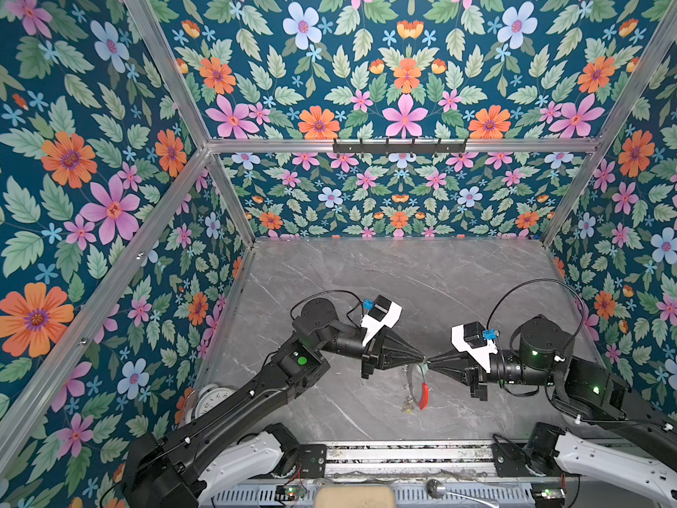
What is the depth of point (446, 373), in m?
0.562
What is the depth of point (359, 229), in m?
1.232
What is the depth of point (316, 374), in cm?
54.1
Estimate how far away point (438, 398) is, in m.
0.856
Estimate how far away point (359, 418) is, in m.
0.819
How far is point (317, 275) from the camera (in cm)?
112.0
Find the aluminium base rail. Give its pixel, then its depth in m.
(477, 460), 0.765 m
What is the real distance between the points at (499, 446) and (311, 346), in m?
0.568
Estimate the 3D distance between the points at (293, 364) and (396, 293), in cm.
58.4
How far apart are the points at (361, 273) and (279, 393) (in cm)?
65.8
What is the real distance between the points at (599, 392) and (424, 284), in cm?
67.8
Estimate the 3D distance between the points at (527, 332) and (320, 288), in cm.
75.8
